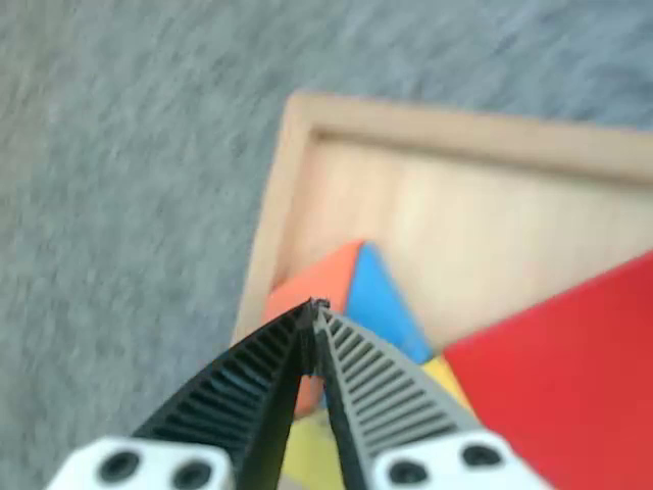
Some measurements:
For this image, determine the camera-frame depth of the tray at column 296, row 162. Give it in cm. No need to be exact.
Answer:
14 cm
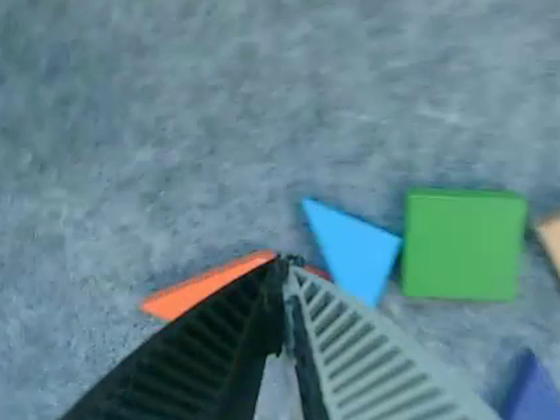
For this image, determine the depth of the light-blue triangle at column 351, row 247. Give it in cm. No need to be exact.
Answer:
18 cm
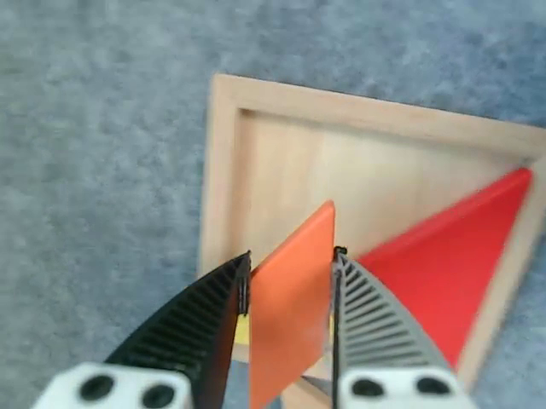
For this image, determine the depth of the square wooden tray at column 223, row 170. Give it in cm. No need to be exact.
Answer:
14 cm
